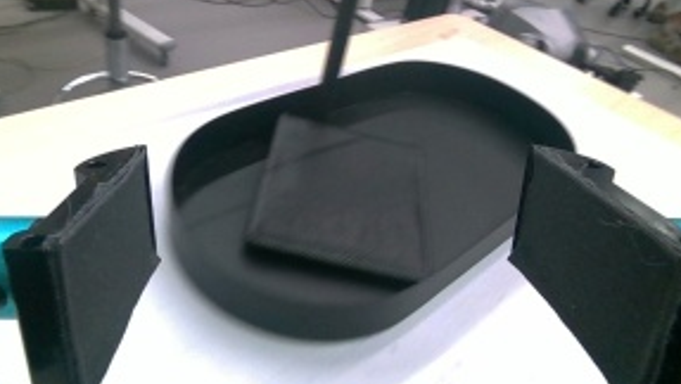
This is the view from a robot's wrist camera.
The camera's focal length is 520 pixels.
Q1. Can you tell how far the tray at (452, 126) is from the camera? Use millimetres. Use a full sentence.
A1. Looking through the camera, the tray at (452, 126) is about 409 millimetres away.

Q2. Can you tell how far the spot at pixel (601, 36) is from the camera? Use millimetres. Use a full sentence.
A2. Looking through the camera, the spot at pixel (601, 36) is about 2641 millimetres away.

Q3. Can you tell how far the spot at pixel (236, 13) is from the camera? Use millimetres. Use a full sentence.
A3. Looking through the camera, the spot at pixel (236, 13) is about 2045 millimetres away.

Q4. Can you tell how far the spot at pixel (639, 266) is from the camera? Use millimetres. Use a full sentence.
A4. Looking through the camera, the spot at pixel (639, 266) is about 77 millimetres away.

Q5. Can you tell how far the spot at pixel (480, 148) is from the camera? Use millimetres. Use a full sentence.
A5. Looking through the camera, the spot at pixel (480, 148) is about 395 millimetres away.

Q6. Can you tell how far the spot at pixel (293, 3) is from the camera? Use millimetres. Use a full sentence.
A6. Looking through the camera, the spot at pixel (293, 3) is about 2241 millimetres away.

